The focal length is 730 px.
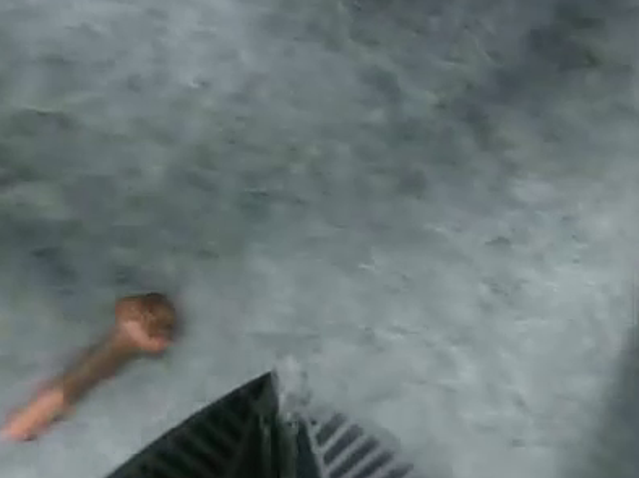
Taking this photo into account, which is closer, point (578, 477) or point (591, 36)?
point (591, 36)

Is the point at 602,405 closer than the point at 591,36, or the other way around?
the point at 591,36

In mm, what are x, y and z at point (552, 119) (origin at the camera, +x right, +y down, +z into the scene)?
(62, -32, 195)

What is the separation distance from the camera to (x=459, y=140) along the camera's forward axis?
0.201 m

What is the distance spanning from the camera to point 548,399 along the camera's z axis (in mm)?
227

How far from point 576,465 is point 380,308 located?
82 mm

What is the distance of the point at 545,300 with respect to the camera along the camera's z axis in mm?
216

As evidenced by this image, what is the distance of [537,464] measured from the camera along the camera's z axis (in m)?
0.236

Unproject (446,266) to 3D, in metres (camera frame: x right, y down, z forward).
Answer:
(0.038, 0.008, 0.216)

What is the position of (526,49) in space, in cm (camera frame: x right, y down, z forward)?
(5.4, -4.9, 19.0)

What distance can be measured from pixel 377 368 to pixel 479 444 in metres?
0.043

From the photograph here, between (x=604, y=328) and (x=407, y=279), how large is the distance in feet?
0.194

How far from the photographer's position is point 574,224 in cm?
20.6

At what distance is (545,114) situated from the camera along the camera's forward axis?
0.639ft

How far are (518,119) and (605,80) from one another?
0.023 metres

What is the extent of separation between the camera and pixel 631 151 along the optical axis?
19.6cm

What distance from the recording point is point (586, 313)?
0.707 feet

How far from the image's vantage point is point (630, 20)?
7.29 inches

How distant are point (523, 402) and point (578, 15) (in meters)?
0.116
